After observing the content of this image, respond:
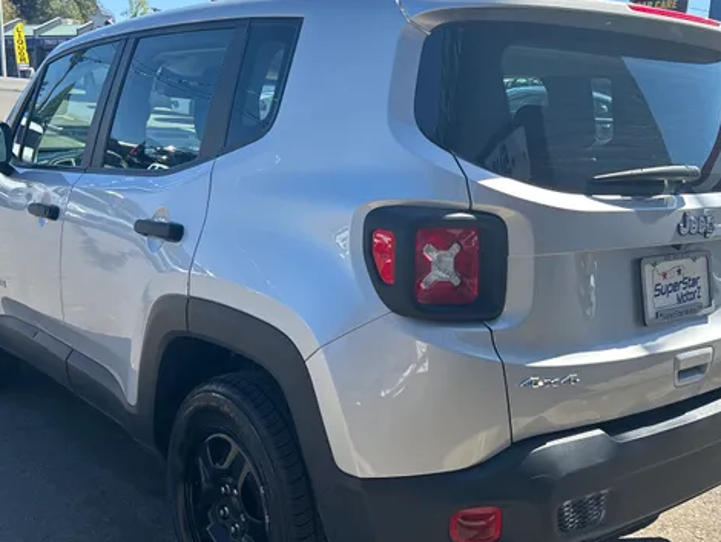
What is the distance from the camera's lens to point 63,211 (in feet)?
11.7

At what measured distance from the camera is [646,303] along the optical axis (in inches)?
96.3

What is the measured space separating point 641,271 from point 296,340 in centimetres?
97

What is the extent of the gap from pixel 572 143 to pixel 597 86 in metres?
0.26

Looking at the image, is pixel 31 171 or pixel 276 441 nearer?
pixel 276 441

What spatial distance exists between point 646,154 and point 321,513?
1.36 metres

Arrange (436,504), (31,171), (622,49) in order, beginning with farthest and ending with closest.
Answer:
(31,171) → (622,49) → (436,504)

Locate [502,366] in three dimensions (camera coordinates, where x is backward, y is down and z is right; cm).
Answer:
(-216, 23, 35)

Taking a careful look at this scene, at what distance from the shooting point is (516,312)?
86.8 inches

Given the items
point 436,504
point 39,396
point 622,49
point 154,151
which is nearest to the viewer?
point 436,504

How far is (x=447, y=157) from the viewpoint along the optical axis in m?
2.22

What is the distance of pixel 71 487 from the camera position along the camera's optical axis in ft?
12.4

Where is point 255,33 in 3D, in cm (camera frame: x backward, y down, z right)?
(-287, -75, -33)

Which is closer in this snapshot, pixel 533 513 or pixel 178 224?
pixel 533 513

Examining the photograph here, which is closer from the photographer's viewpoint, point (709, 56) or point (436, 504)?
point (436, 504)

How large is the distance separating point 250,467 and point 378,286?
75 centimetres

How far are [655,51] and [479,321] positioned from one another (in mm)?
1148

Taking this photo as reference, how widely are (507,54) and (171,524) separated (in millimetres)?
2083

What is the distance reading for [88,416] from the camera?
181 inches

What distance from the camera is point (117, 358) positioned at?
3273mm

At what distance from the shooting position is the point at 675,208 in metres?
2.52

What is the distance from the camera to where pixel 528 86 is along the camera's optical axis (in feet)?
7.81

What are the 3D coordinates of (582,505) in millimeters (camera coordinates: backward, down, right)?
(-2258, 608, 574)
